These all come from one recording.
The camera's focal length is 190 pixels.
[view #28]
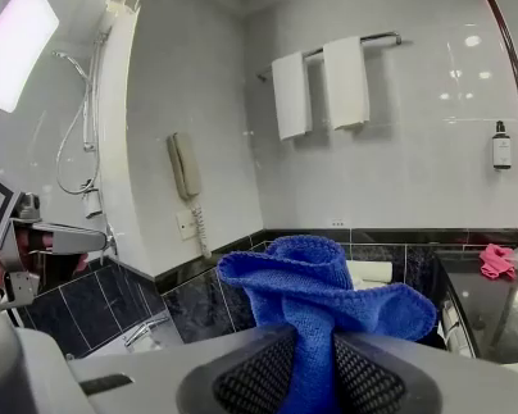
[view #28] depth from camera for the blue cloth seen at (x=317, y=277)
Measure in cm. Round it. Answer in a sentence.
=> Along the camera's viewing axis, the blue cloth seen at (x=317, y=277) is 9 cm out.
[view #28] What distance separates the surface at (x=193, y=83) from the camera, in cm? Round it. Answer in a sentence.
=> The distance from the camera to the surface at (x=193, y=83) is 72 cm.
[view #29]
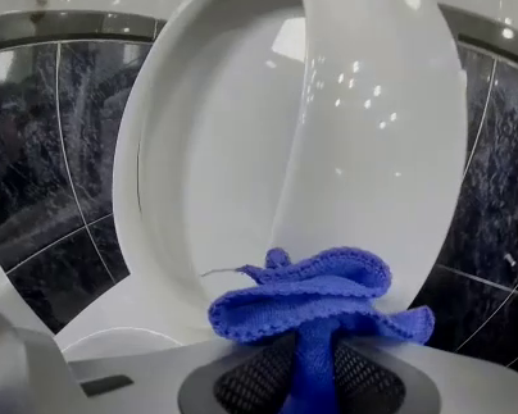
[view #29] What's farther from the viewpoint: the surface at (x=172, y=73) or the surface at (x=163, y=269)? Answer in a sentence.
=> Of the two, the surface at (x=172, y=73) and the surface at (x=163, y=269), the farther is the surface at (x=163, y=269).
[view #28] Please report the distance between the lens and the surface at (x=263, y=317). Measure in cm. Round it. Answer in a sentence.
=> Seen from the camera, the surface at (x=263, y=317) lies at a depth of 10 cm.
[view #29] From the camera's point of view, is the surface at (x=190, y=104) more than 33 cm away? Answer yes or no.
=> No
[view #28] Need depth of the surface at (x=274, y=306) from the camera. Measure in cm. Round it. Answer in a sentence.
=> The surface at (x=274, y=306) lies at roughly 10 cm from the camera.
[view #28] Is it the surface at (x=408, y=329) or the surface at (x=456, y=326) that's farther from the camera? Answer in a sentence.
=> When the surface at (x=408, y=329) and the surface at (x=456, y=326) are compared by camera distance, the farther is the surface at (x=456, y=326).
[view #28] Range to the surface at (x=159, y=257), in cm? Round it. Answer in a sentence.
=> The distance between the lens and the surface at (x=159, y=257) is 61 cm.
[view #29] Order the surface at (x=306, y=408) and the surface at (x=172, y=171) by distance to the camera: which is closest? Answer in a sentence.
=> For the surface at (x=306, y=408) versus the surface at (x=172, y=171), closer to the camera is the surface at (x=306, y=408).
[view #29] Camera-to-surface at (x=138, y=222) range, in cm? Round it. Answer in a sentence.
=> The surface at (x=138, y=222) sits 28 cm from the camera.
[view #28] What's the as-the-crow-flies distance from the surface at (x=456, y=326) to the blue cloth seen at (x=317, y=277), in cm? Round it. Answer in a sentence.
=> From the surface at (x=456, y=326) to the blue cloth seen at (x=317, y=277) it is 53 cm.
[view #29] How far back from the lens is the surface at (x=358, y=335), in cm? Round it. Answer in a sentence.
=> In camera coordinates, the surface at (x=358, y=335) has a depth of 8 cm.
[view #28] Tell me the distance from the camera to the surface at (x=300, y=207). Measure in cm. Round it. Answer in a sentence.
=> Looking through the camera, the surface at (x=300, y=207) is about 86 cm away.
